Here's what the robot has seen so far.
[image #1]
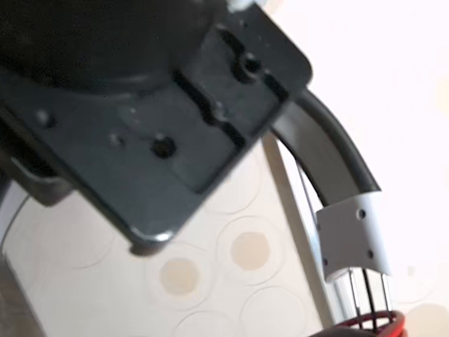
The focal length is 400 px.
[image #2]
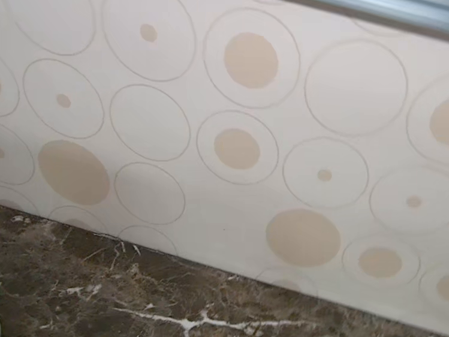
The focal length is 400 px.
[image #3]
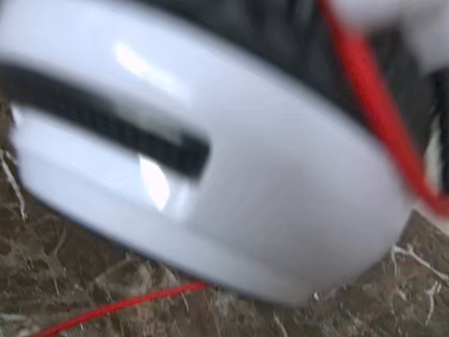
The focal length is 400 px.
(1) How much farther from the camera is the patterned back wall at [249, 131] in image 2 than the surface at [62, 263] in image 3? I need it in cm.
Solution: 7.6 centimetres
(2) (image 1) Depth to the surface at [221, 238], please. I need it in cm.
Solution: 59.4 centimetres
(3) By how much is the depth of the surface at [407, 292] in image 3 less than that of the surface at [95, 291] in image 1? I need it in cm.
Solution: 13.9 centimetres
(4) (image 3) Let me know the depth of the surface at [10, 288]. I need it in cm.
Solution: 37.2 centimetres
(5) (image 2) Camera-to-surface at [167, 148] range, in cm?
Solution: 52.6 centimetres
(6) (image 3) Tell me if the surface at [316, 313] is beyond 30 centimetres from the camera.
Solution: yes
